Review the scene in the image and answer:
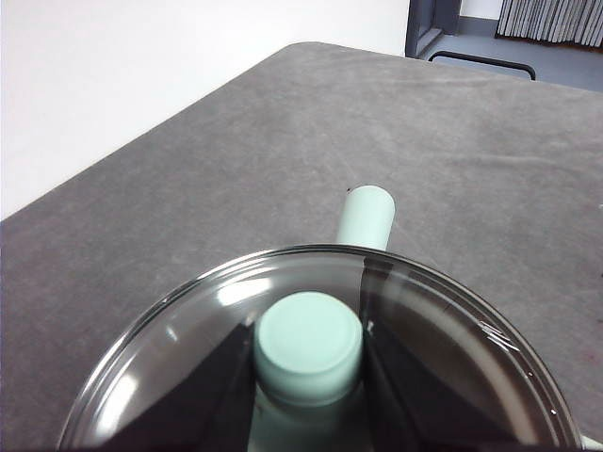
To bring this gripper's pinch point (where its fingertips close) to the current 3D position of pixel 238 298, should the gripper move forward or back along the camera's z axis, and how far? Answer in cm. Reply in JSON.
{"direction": "forward", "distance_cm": 5.4}

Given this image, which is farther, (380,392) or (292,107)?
(292,107)

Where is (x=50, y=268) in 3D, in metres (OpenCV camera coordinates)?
(-0.232, 0.038, 0.386)

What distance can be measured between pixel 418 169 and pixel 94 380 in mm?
417

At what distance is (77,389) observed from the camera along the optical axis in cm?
30.0

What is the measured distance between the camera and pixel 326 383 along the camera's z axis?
0.103m

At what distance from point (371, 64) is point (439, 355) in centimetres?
64.6

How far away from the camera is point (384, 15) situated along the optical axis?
1.140 meters

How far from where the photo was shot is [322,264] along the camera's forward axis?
18.2 cm

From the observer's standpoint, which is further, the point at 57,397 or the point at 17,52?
the point at 17,52

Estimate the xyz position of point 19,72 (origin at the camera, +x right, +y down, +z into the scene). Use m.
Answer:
(-0.277, -0.148, 0.410)

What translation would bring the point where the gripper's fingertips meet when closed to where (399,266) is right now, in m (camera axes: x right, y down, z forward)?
(0.036, -0.013, 0.051)

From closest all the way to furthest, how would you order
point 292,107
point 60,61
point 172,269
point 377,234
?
point 377,234 < point 172,269 < point 60,61 < point 292,107

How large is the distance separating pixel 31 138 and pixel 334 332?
1.497 feet

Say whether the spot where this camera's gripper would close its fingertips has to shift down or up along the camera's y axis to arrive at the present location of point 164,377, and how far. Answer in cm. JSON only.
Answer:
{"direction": "down", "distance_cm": 2.5}

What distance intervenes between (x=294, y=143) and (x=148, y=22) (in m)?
0.225

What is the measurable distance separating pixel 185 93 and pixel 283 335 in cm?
56.4

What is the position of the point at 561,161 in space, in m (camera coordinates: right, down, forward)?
(0.291, -0.075, 0.497)

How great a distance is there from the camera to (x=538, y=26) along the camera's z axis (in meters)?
2.788

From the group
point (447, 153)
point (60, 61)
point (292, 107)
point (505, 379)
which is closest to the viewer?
point (505, 379)

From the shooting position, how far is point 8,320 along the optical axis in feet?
1.132

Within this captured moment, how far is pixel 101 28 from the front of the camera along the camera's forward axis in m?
0.467

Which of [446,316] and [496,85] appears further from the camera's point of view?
[496,85]

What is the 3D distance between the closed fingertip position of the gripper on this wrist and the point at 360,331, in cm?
1.6

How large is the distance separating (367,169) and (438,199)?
0.090 m

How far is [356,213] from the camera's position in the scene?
24.9cm

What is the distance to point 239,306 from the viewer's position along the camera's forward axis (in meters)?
0.176
